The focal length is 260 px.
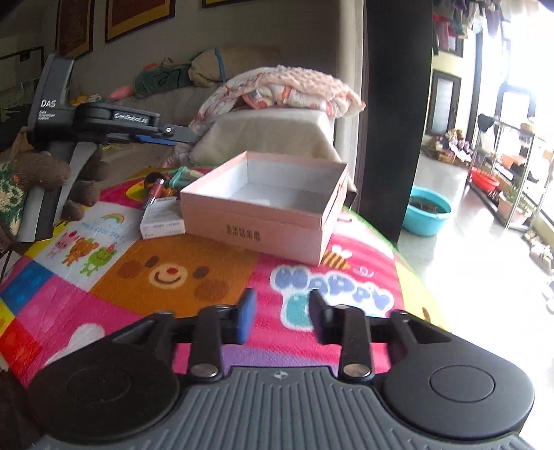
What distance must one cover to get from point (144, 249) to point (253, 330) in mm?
210

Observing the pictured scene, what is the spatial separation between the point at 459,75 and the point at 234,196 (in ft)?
12.262

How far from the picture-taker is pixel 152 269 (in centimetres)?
30.2

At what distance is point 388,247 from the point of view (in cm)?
38.7

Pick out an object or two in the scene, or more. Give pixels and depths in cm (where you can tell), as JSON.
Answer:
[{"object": "pink open box", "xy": [263, 221], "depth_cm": 30.3}, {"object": "red tube", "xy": [156, 188], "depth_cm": 41.2}, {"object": "pink blanket", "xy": [283, 90], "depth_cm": 54.2}, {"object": "small white carton", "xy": [163, 221], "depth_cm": 35.1}, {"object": "blue basin", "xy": [427, 210]}, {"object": "colourful play mat", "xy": [194, 273], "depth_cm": 29.8}]

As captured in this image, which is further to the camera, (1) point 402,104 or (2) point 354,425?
(1) point 402,104

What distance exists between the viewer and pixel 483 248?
1.237 m

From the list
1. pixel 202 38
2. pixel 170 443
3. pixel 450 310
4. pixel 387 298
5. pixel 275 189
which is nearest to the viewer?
pixel 170 443

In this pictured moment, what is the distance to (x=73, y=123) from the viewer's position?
152 millimetres

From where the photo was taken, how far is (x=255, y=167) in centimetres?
48.8

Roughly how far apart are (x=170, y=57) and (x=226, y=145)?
119.5 cm

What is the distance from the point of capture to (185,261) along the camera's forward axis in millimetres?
317

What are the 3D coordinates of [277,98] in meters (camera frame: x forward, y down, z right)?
(0.556, -0.321, -0.006)

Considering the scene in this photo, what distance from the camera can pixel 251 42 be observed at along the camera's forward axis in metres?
1.085

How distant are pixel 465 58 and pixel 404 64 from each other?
2940 mm

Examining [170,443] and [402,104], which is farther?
[402,104]

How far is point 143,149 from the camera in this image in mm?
1026

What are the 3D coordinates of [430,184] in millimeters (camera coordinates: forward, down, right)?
(2001, -440, 1343)
